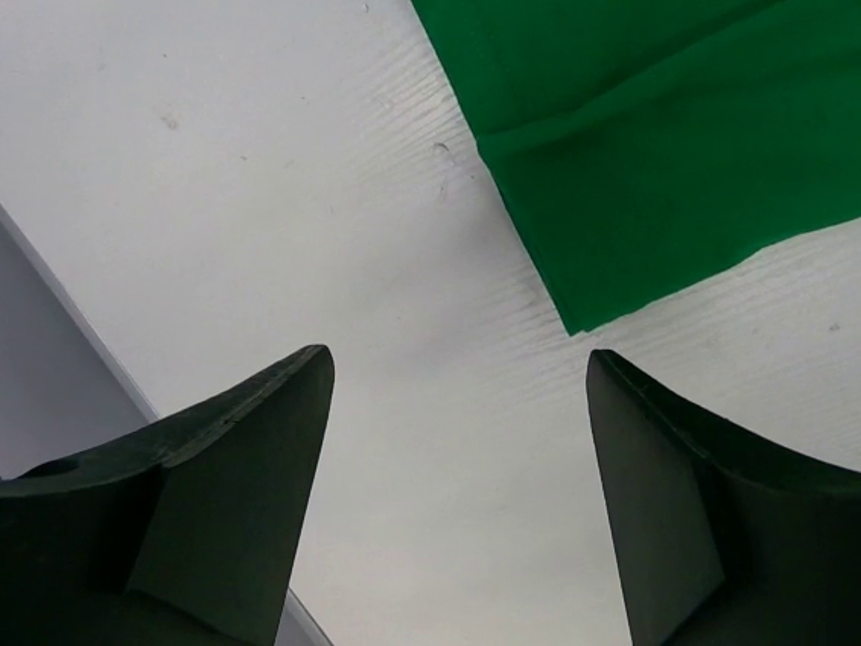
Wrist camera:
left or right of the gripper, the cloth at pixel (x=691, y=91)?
Right.
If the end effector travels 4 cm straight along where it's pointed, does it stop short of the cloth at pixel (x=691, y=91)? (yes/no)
Yes.
